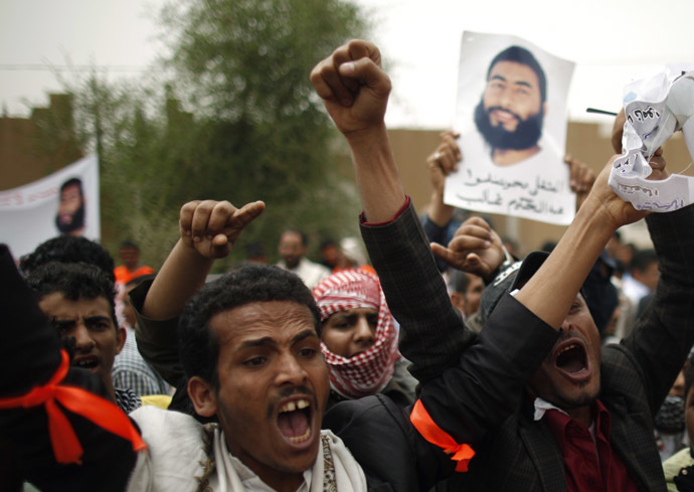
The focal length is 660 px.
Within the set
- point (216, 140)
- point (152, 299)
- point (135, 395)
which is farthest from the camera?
point (216, 140)

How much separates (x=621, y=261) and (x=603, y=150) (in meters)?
13.3

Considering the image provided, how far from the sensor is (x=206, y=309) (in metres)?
1.88

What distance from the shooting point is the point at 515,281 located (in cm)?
203

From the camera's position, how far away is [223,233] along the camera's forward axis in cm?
204

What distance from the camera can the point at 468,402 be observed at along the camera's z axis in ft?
5.94

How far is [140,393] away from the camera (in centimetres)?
337

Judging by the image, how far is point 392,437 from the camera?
1910 mm

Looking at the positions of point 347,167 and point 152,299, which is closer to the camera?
point 152,299

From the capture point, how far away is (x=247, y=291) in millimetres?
1862

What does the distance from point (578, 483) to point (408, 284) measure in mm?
802

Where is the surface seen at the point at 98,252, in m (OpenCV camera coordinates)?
(-1.22, 0.03, 3.22)

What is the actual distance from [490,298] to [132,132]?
12474mm

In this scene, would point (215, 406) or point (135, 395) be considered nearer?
point (215, 406)

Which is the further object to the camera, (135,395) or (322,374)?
(135,395)

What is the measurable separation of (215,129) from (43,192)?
882 centimetres

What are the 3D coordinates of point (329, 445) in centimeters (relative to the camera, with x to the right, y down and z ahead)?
(-5, 56, 187)

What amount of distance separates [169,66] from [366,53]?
1341 centimetres

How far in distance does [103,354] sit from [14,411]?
1010mm

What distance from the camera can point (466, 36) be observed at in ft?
10.8

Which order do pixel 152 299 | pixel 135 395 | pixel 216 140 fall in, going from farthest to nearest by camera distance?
1. pixel 216 140
2. pixel 135 395
3. pixel 152 299

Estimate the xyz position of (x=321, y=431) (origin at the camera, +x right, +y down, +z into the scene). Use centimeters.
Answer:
(-8, 55, 195)

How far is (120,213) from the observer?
44.2 ft
